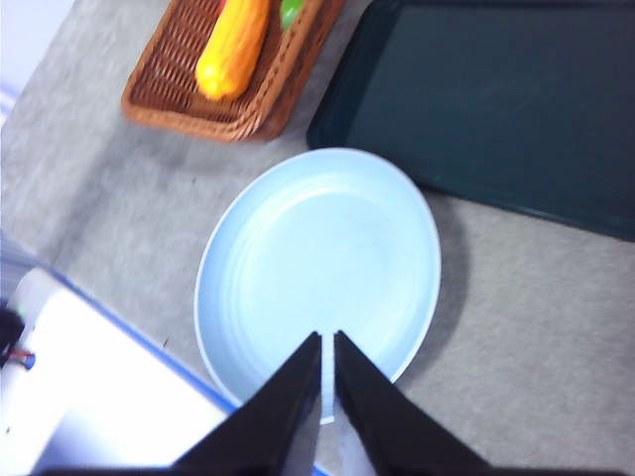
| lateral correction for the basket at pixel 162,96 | Left. |
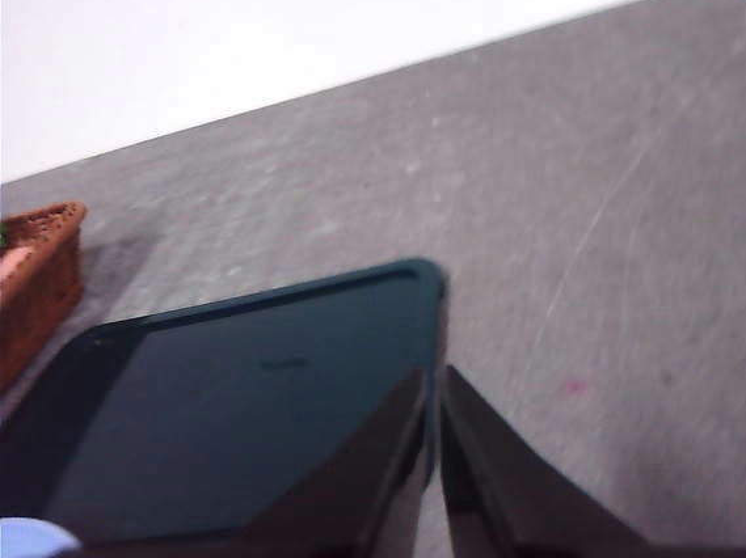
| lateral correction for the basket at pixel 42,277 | Left. |
